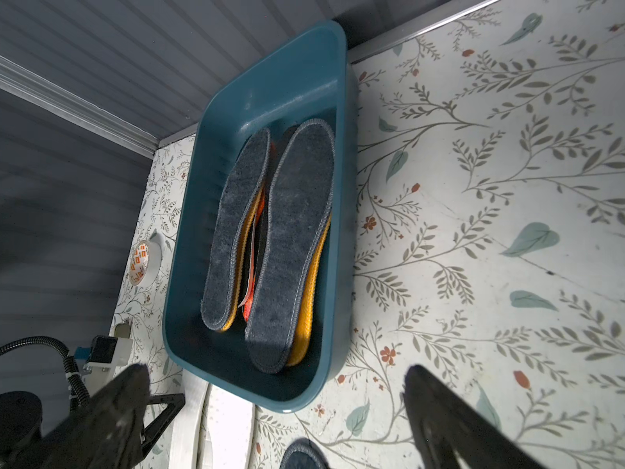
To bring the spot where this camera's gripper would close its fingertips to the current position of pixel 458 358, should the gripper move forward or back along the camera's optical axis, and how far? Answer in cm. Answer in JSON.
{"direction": "forward", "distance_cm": 11.8}

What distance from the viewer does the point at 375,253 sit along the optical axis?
0.27 meters

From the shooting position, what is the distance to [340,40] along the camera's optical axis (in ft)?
0.82

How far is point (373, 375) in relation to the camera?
0.24 metres

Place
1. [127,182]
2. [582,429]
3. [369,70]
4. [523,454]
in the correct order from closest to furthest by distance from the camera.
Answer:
1. [523,454]
2. [582,429]
3. [369,70]
4. [127,182]

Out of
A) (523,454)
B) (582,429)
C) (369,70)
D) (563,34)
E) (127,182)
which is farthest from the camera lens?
(127,182)

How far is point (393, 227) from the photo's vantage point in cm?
26.1

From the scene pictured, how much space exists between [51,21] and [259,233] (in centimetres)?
45.6

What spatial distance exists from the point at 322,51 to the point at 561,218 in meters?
0.25

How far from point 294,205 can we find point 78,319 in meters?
0.66

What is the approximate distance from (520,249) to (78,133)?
834 millimetres

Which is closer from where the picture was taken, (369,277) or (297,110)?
(369,277)

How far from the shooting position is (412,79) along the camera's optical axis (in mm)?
284

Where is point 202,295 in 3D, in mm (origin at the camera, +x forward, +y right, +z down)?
(359, -158, 82)

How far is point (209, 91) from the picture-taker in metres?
0.47

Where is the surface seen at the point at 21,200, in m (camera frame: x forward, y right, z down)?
(0.487, -0.629, -0.068)

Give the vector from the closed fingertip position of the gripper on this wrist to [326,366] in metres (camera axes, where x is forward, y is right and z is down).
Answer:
(0.094, 0.021, 0.037)

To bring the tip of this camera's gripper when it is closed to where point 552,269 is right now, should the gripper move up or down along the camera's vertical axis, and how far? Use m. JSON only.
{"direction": "up", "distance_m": 0.028}

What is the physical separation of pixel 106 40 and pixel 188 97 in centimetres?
14.8

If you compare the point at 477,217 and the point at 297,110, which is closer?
the point at 477,217

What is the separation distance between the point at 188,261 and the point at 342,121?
267 millimetres

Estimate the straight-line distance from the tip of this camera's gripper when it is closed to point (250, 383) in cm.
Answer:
16.9

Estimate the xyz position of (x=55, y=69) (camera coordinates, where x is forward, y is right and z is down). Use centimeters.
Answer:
(45.8, -51.8, -31.0)

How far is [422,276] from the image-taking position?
0.781ft

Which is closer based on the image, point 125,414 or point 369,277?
point 125,414

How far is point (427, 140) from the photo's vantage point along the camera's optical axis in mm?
262

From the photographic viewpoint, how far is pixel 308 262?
0.26 meters
